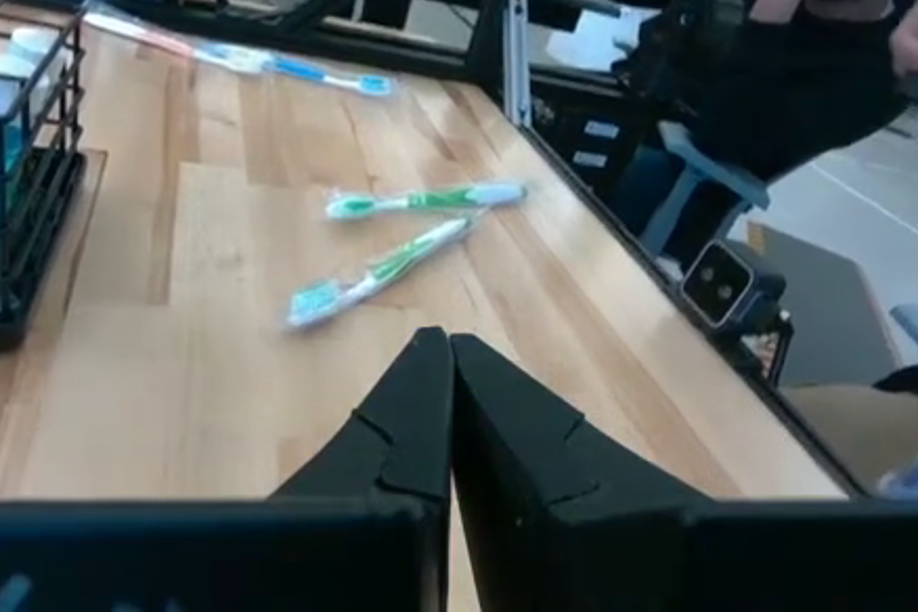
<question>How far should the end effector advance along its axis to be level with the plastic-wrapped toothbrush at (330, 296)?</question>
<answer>24.0 cm</answer>
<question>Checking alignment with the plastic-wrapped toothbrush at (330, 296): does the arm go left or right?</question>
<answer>left</answer>
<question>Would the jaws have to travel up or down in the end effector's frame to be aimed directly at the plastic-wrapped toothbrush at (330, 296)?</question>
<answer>down</answer>
